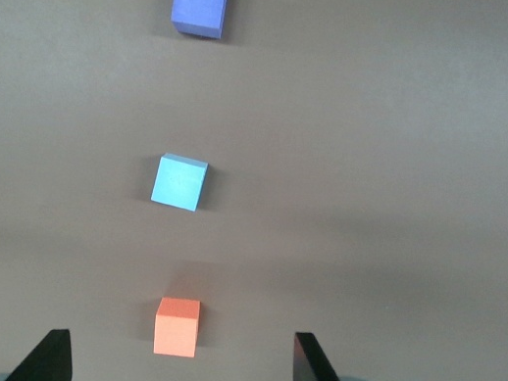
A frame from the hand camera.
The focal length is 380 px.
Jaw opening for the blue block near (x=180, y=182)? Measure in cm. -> 6.2 centimetres
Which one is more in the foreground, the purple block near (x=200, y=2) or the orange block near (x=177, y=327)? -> the purple block
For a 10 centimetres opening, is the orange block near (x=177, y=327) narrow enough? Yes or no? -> yes
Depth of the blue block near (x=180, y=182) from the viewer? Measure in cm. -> 49.9 centimetres
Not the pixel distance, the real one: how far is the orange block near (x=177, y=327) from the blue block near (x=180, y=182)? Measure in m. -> 0.212 metres
